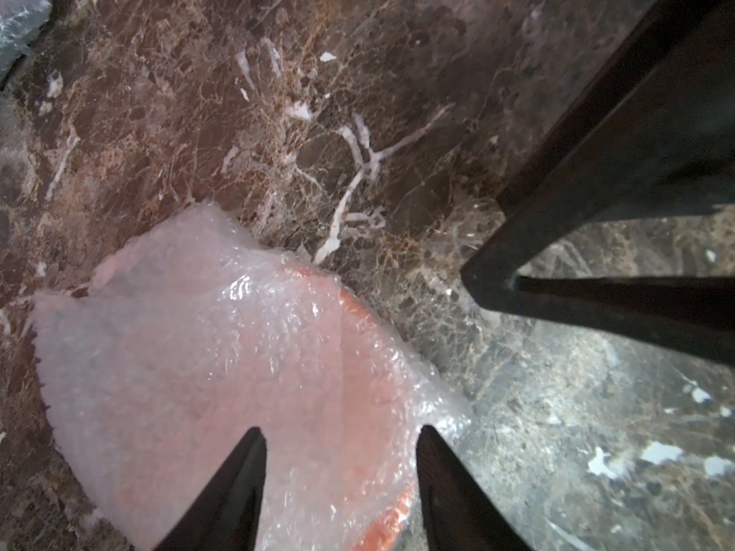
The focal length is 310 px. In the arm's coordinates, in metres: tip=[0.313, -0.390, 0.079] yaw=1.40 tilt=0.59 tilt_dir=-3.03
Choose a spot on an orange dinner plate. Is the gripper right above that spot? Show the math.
Orange dinner plate: at (354, 308)
Where the gripper would land: (362, 385)
Offset right in the image ≈ -0.002 m
Offset up in the image ≈ 0.037 m
Image right, in the arm's axes = (cos(yaw), sin(yaw)) = (cos(1.40), sin(1.40)) = (0.170, 0.985)
Image up, in the arm's axes = (-sin(yaw), cos(yaw)) = (-0.985, 0.170)
Move = offset right × image right + offset up × image up = -0.002 × (0.170, 0.985) + 0.037 × (-0.985, 0.170) = (-0.037, 0.004) m
Goal = tip + move = (0.313, -0.390) + (-0.037, 0.004) = (0.276, -0.386) m
Length of the move = √((-0.037)² + 0.004²) = 0.037 m
Lined up (within 0.02 m)? 0.037 ≥ 0.02, so no
